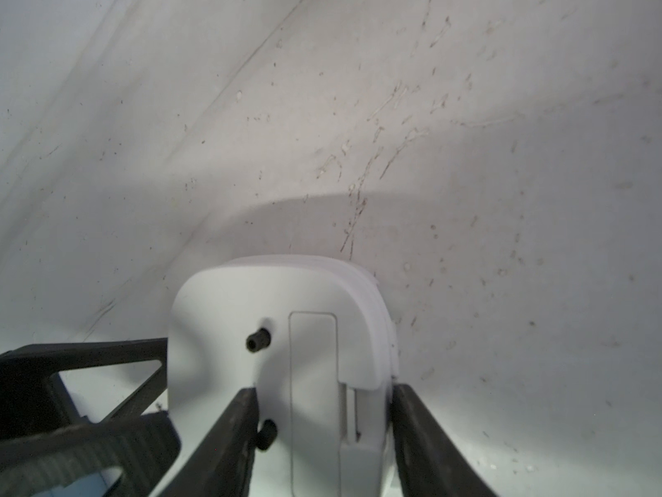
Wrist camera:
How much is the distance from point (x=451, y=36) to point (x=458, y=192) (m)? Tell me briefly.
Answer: As the crow flies, point (x=451, y=36) to point (x=458, y=192) is 0.059 meters.
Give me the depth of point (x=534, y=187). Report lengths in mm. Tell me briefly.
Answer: Measured from the camera, point (x=534, y=187) is 103 millimeters away.
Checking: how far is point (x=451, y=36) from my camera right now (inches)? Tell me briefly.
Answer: The camera is separated from point (x=451, y=36) by 4.4 inches.
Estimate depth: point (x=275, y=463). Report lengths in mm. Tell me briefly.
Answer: In this image, the depth of point (x=275, y=463) is roughly 97 millimeters.
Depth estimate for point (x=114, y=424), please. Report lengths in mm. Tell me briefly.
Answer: From the lens, point (x=114, y=424) is about 82 millimeters away.
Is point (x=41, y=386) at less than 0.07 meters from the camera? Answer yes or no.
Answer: No
